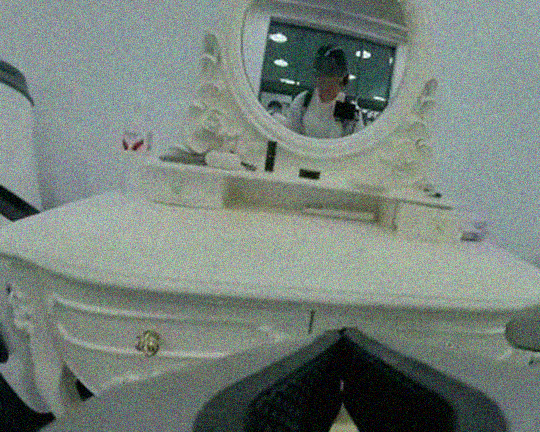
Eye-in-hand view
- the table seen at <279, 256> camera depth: 374 mm
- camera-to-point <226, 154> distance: 545 mm
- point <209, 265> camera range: 329 mm
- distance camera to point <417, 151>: 590 mm
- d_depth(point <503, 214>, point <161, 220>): 169 mm
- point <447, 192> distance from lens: 626 mm
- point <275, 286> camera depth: 296 mm
